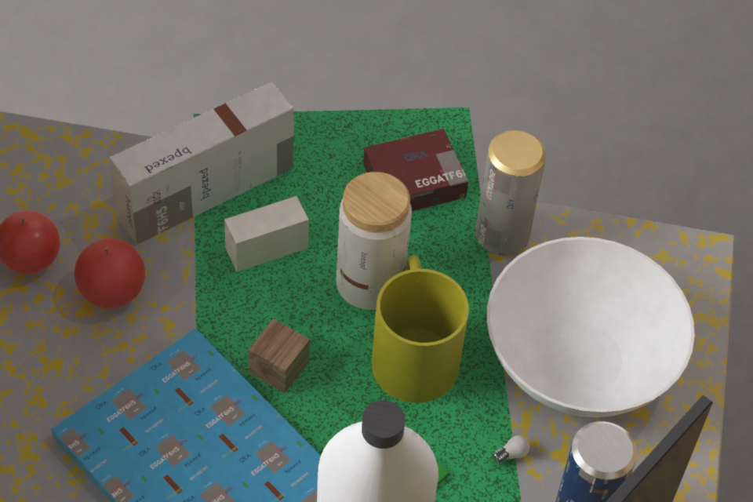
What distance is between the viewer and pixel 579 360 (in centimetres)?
159.8

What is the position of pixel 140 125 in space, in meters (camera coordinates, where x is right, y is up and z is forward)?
(-0.368, 0.196, 2.689)

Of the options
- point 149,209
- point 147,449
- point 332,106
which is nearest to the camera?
point 147,449

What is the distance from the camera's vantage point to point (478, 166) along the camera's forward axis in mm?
2673

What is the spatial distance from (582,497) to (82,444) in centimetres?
43.6

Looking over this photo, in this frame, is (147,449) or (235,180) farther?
(235,180)

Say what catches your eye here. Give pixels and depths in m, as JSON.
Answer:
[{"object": "can", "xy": [510, 192], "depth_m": 1.580}, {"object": "bowl", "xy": [590, 326], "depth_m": 1.620}]

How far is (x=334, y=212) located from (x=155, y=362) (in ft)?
0.806

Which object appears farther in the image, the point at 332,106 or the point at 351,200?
the point at 332,106

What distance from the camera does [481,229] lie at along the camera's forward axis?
1650mm

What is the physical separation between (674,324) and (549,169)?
43.90 inches

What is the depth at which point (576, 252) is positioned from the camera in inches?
63.38

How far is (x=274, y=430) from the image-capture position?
1.526 metres

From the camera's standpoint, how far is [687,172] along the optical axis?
8.815 ft

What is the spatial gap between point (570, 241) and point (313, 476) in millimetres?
327

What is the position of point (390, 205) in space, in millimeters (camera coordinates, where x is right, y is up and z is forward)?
(12, 40, 1523)

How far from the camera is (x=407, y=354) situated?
4.935 ft

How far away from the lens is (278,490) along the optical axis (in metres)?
1.491
